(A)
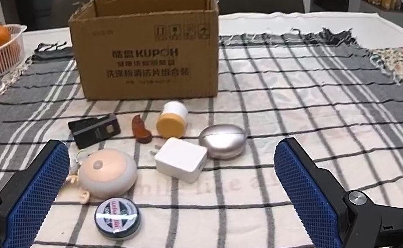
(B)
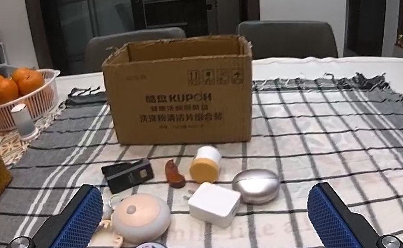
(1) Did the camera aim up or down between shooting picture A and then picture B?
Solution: up
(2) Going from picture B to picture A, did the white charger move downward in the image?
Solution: no
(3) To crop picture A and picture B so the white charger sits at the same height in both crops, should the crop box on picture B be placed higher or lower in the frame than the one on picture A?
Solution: lower
